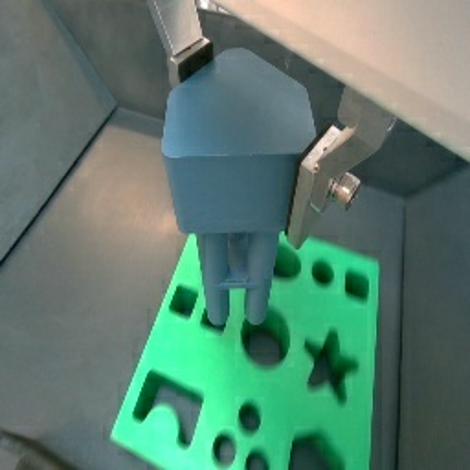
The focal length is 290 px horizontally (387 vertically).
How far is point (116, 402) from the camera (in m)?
0.328
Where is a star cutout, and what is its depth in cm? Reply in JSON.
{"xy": [333, 364], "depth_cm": 32.1}
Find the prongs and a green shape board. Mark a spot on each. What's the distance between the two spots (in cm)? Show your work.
Prongs: at (235, 276), depth ≈ 19.9 cm
Green shape board: at (191, 377), depth ≈ 29.0 cm
Gap in the image plane ≈ 9.7 cm
Depth gap = 29.0 - 19.9 = 9.1 cm
Straight-line distance = √(gap in the image plane² + depth gap²) = √(9.7² + 9.1²) = 13.3 cm
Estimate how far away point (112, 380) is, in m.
0.339
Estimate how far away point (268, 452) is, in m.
0.260
